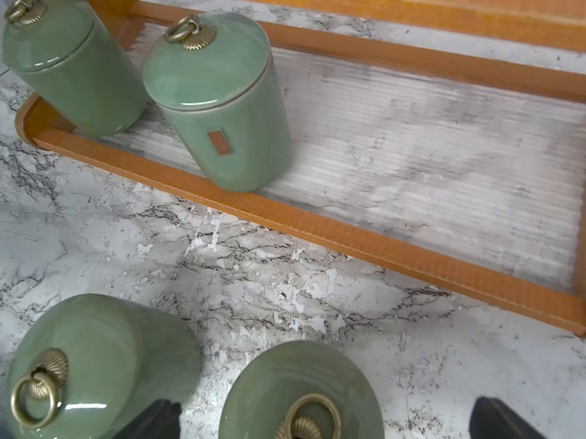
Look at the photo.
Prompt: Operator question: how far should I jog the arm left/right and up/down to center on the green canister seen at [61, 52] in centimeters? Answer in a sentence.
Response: The offset is 18.0 cm left and 10.1 cm up.

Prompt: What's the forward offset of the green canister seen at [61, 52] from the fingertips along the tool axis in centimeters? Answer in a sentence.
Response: That'd be 18.6 cm.

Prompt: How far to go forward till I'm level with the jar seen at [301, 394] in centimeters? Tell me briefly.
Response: About 2.9 cm along the axis.

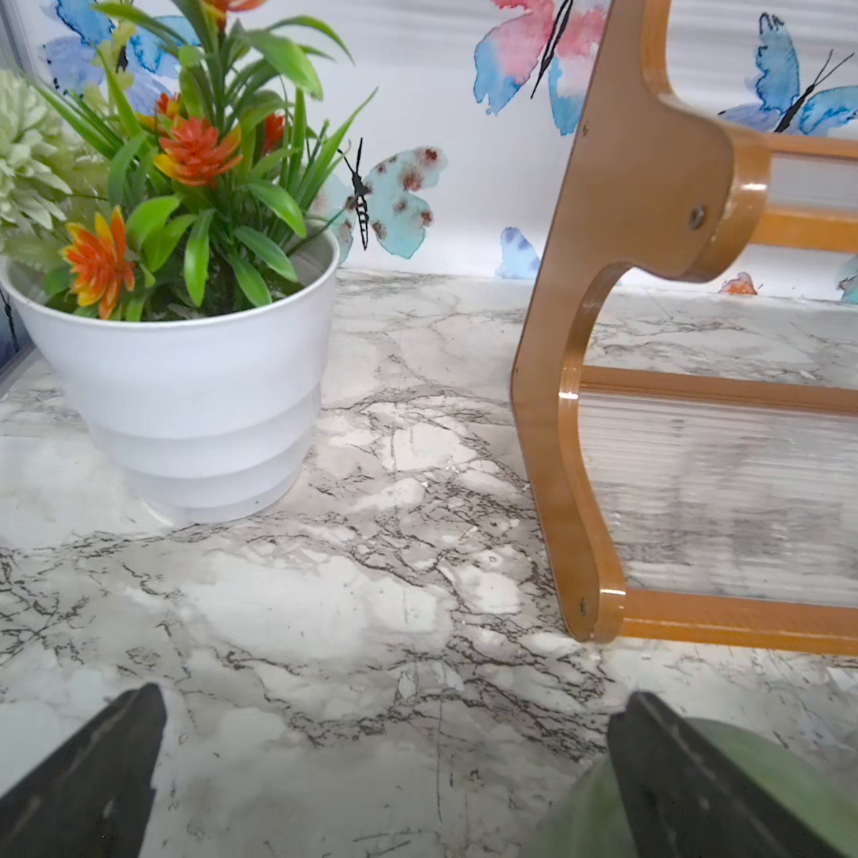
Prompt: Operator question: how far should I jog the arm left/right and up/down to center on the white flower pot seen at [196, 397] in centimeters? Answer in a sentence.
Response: The offset is 6.8 cm left and 2.0 cm up.

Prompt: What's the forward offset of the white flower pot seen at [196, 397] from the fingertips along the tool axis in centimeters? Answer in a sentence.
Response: That'd be 10.2 cm.

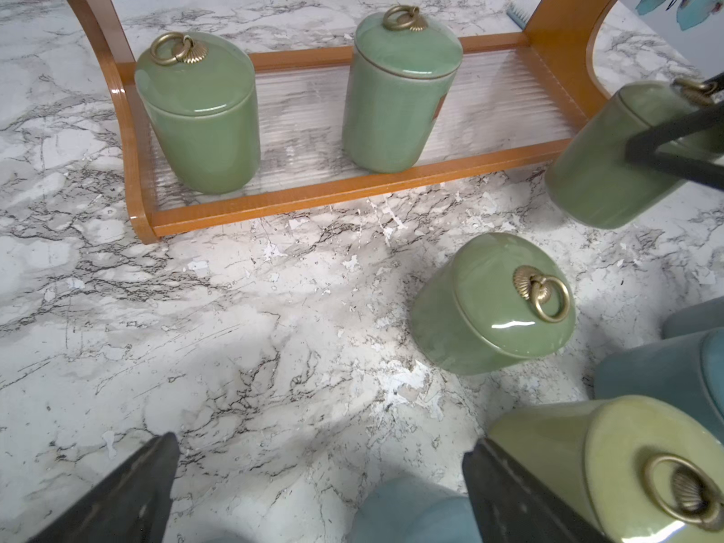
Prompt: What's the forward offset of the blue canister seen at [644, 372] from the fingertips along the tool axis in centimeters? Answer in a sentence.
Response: That'd be 9.3 cm.

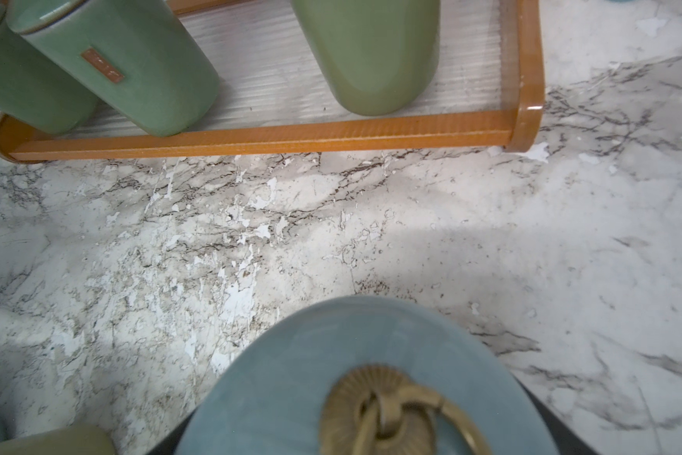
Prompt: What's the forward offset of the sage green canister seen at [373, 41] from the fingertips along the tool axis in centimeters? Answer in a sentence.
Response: That'd be 8.4 cm.

